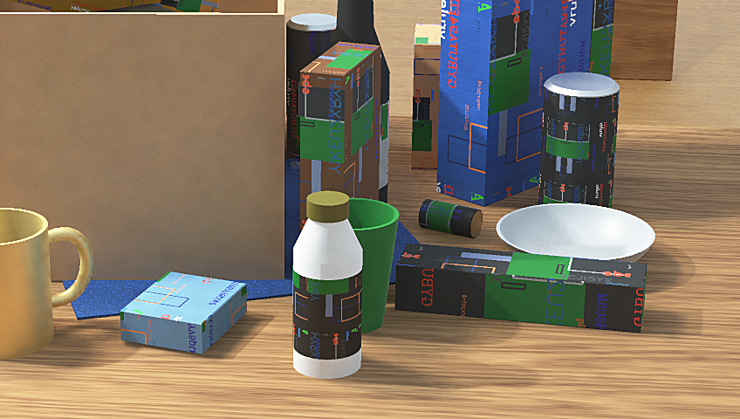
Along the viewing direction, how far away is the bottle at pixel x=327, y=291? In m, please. About 1.24 metres.
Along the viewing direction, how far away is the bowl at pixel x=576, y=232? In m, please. About 1.52 metres.
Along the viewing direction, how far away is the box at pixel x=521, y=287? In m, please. About 1.35 metres.
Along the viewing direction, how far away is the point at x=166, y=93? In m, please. About 1.37 metres.
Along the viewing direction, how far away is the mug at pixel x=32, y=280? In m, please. About 1.28 metres.
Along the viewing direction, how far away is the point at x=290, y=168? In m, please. About 1.69 metres.
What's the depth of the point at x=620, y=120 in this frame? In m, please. Close to 4.03 metres.
